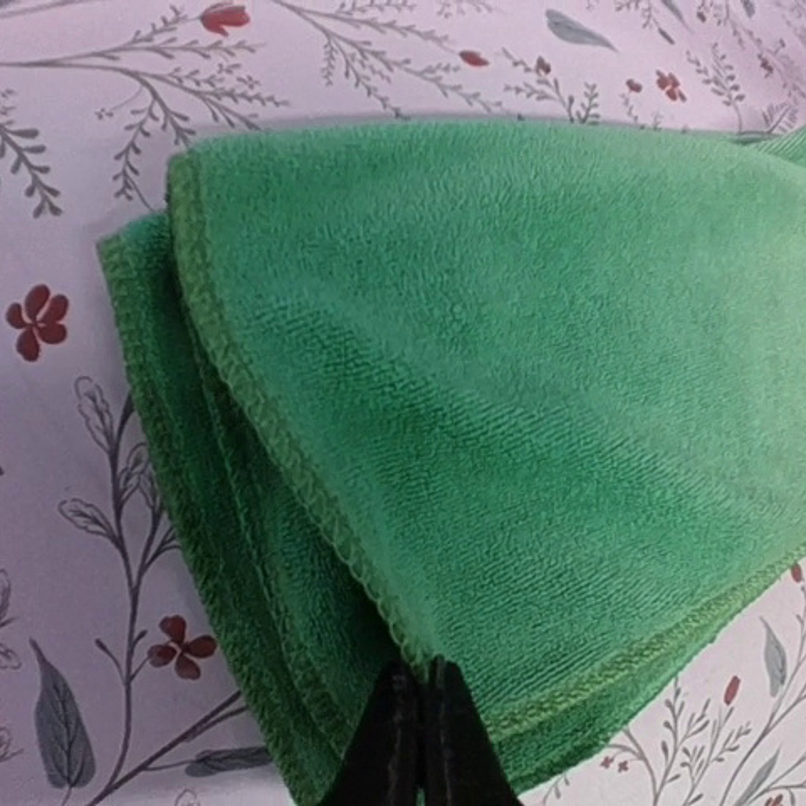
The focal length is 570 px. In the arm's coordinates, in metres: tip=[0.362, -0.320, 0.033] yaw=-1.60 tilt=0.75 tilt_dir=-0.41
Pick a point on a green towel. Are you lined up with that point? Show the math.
Green towel: at (504, 398)
Where the gripper would land if lowered straight down: (380, 653)
Error right in the image ≈ 0.020 m
Error up in the image ≈ 0.056 m
Image right, in the arm's axes = (cos(yaw), sin(yaw)) = (cos(-1.60), sin(-1.60)) = (-0.029, -1.000)
Image up, in the arm's axes = (-sin(yaw), cos(yaw)) = (1.000, -0.029)
Move = error right × image right + error up × image up = 0.020 × (-0.029, -1.000) + 0.056 × (1.000, -0.029) = (0.055, -0.022) m
New position = tip + move = (0.362, -0.320) + (0.055, -0.022) = (0.417, -0.342) m
Length of the move = √(0.055² + (-0.022)²) = 0.059 m
Lined up (within 0.02 m)? 0.059 ≥ 0.02, so no
